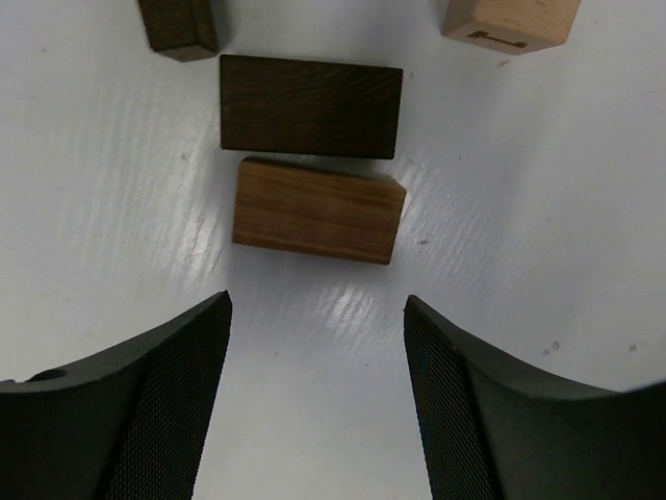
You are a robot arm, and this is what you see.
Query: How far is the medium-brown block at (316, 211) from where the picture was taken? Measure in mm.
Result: 144 mm
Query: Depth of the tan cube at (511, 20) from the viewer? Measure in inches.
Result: 4.4 in
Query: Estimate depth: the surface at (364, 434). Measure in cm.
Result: 19.6 cm
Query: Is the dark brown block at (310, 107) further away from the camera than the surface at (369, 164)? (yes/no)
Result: No
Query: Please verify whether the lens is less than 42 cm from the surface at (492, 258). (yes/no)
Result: Yes
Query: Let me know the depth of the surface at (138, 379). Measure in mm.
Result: 82 mm
